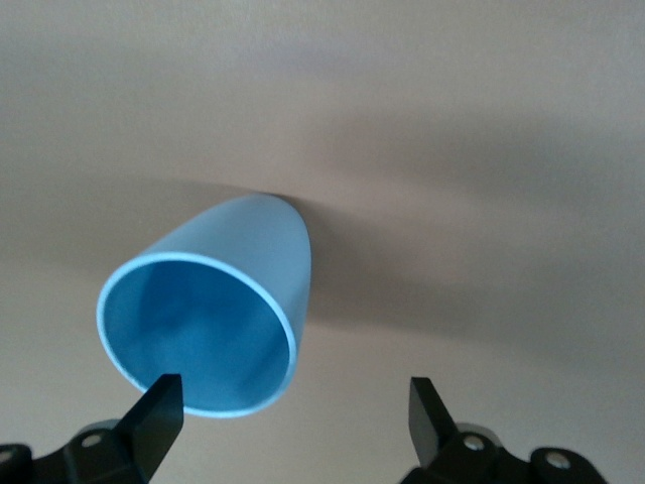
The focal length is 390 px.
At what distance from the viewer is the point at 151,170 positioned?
0.231 metres

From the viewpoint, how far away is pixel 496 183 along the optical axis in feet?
0.693

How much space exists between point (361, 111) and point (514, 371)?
0.198 m

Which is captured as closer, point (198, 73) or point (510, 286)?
point (198, 73)

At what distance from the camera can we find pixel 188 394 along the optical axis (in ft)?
0.554

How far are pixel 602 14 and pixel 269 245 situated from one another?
18.1 centimetres

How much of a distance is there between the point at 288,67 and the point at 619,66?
15.8 cm

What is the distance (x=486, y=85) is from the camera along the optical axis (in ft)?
0.629

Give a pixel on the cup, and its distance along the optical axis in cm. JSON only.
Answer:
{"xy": [208, 317], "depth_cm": 20.8}

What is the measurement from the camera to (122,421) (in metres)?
0.116

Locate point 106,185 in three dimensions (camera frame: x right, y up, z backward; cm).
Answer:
(-13.4, 3.6, -23.8)

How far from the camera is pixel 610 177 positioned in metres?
0.203

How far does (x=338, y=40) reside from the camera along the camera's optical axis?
0.191m

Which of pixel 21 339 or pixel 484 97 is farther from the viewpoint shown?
pixel 21 339

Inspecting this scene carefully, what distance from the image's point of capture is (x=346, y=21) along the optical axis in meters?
0.187

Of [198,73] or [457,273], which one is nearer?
[198,73]

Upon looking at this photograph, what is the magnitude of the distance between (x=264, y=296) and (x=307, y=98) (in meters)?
0.120

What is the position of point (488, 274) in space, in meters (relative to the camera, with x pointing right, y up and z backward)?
(0.098, -0.019, -0.234)
